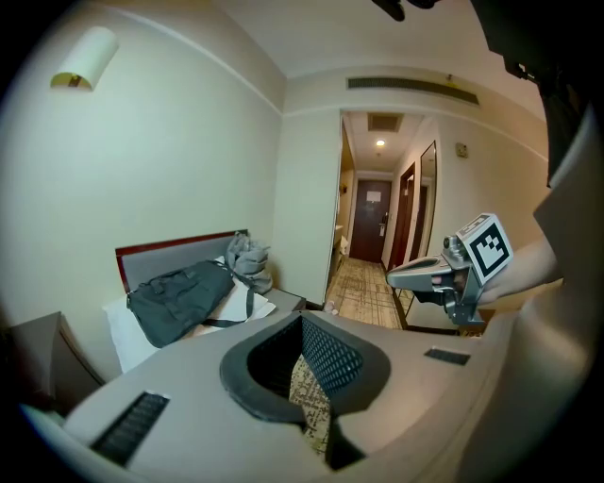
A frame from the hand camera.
Operator: Please report the distance between the lens and the spot at pixel x=188, y=287.
A: 0.27 meters
B: 0.57 meters
Robot: B
Operator: How much extra depth does the spot at pixel x=414, y=229 have over the spot at pixel x=208, y=124?
A: 0.82 meters
B: 0.56 meters
C: 1.20 meters
Robot: A
Operator: Give me the direct distance from the spot at pixel x=414, y=229 to the spot at pixel x=260, y=214.
A: 3.23 meters
B: 1.81 meters
Robot: B
Operator: Figure out whether the spot at pixel x=406, y=220 or the spot at pixel x=361, y=139 is nearer the camera.
A: the spot at pixel x=361, y=139
B: the spot at pixel x=406, y=220
Robot: A
Operator: Is the spot at pixel x=260, y=214 located more distant from the camera compared to the spot at pixel x=372, y=227?
A: Yes
B: No
Robot: B
Operator: What's the 3D distance the spot at pixel x=372, y=227 to the spot at pixel x=361, y=139?
A: 10.16 meters
B: 2.19 meters
C: 21.91 meters
D: 4.71 meters
Robot: B
